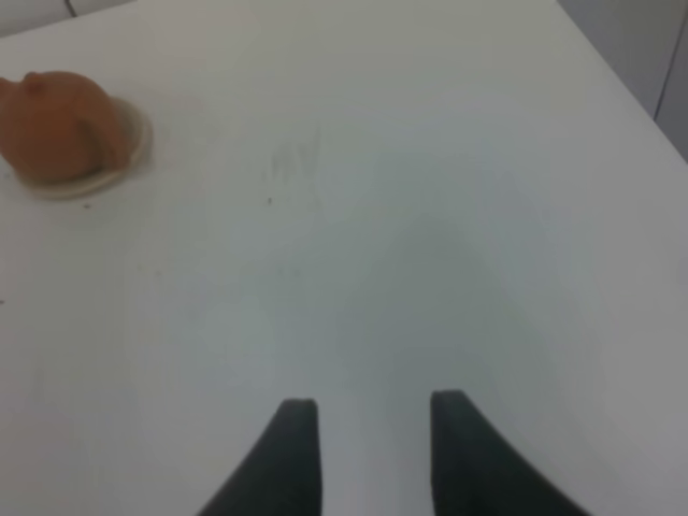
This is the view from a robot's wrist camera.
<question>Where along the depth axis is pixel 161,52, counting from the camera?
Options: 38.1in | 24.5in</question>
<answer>24.5in</answer>
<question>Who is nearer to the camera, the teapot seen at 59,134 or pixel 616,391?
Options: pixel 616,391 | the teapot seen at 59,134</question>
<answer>pixel 616,391</answer>
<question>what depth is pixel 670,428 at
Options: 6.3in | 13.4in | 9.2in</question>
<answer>13.4in</answer>
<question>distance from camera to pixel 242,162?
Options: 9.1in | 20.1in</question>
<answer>20.1in</answer>
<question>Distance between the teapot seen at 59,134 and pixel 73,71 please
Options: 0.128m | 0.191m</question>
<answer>0.191m</answer>
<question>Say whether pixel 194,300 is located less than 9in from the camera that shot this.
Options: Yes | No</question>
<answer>No</answer>
